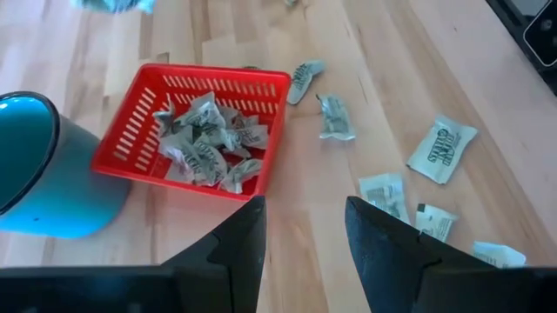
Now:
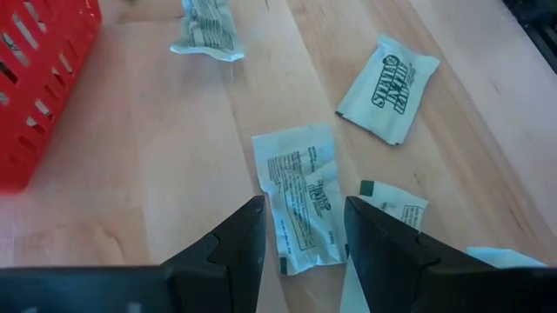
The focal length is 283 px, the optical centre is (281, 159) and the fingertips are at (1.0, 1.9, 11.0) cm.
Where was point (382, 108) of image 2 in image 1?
[434, 162]
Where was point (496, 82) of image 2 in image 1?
[526, 143]
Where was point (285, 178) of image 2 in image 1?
[376, 201]
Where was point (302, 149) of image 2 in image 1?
[385, 185]
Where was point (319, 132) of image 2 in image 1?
[394, 177]
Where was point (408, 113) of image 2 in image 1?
[452, 165]
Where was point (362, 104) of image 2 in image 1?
[422, 160]
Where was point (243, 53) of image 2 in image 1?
[354, 135]
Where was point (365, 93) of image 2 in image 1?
[424, 153]
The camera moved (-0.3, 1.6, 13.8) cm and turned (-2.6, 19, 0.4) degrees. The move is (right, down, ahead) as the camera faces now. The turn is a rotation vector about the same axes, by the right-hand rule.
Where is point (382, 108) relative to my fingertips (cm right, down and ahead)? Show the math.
Same point in image 1: (434, 162)
Lens distortion: small
Without the rotation = (434, 162) rotated by (2.6, -19, -0.4) degrees = (328, 149)
Shift in x = 328 − 382 = -54 px
Pixels from centre = 328 − 281 = 47 px
Depth = (focal length × move right − pixels from centre × move ahead) ÷ shift = (283 × (-0.3) − 47 × 13.8) ÷ (-54) = (-84.9 − 648.6) ÷ (-54) = -733.5 ÷ (-54) = 13.6 cm
Right of the camera = (x − centre x) × depth ÷ focal length = (382 − 281) × 13.6 ÷ 283 = 4.9 cm
Down from the camera = (y − centre y) × depth ÷ focal length = (108 − 159) × 13.6 ÷ 283 = -2.5 cm
Offset = (right, down, depth) − fingertips = (4.9, -2.5, 13.6) − (1.0, 1.9, 11.0) = (3.9, -4.4, 2.6) cm
Would the fingertips close on that exact spot? no
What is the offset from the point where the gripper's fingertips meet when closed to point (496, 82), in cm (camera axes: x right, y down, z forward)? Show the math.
Same point in image 1: (526, 143)
Lens distortion: small
Without the rotation = (526, 143) rotated by (2.6, -19, -0.4) degrees = (395, 133)
Shift in x = 395 − 496 = -101 px
Pixels from centre = 395 − 281 = 114 px
Depth = (focal length × move right − pixels from centre × move ahead) ÷ shift = (283 × (-0.3) − 114 × 13.8) ÷ (-101) = (-84.9 − 1573.2) ÷ (-101) = -1658.1 ÷ (-101) = 16.4 cm
Right of the camera ≈ 12.7 cm
Down from the camera ≈ -4.5 cm
Offset = (right, down, depth) − fingertips = (12.7, -4.5, 16.4) − (1.0, 1.9, 11.0) = (11.7, -6.4, 5.4) cm
Would the fingertips close on that exact spot? no
